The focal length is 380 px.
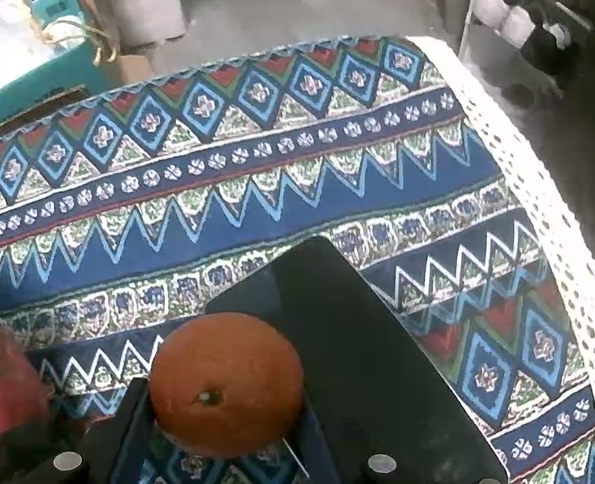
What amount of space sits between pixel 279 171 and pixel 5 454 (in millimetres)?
201

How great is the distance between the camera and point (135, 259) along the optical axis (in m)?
0.201

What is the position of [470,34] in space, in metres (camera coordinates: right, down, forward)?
(0.461, -0.532, 0.808)

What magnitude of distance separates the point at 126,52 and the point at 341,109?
990 mm

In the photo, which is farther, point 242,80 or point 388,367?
point 242,80

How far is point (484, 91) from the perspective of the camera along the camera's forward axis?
0.239m

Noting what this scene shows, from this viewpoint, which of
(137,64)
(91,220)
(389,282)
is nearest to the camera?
(389,282)

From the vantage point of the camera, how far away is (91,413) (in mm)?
156

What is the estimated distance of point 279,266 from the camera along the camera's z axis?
7.47 inches

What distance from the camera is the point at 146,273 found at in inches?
7.75

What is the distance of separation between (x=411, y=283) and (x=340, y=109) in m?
0.125

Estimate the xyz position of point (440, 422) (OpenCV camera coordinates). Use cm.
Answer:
(6.6, 7.5, 14.8)

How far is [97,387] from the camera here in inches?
6.45

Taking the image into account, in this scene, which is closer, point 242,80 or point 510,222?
point 510,222

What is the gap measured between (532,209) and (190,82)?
23.0 centimetres

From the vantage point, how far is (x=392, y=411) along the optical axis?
0.152 m

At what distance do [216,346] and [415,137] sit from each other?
191mm

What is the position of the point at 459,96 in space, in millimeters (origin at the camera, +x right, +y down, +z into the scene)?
(113, -100, 234)

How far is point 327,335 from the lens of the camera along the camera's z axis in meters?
0.171

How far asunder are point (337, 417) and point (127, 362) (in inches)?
4.96

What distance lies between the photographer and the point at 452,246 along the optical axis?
0.192 meters

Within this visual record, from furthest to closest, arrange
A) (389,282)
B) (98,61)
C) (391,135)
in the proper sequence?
(98,61) → (391,135) → (389,282)

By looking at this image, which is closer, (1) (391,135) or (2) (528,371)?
(2) (528,371)
